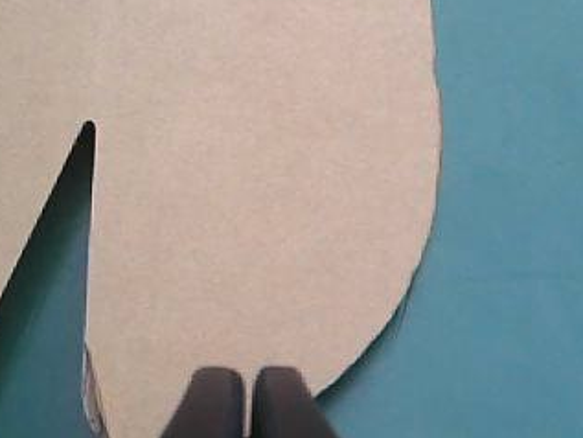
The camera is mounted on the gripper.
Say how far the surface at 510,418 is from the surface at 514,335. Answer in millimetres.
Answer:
21
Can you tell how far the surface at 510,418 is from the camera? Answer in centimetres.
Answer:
23
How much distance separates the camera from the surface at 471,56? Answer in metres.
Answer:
0.27
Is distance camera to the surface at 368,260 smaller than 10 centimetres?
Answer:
no
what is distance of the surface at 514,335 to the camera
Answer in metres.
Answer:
0.24
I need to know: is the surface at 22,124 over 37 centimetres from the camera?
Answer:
no
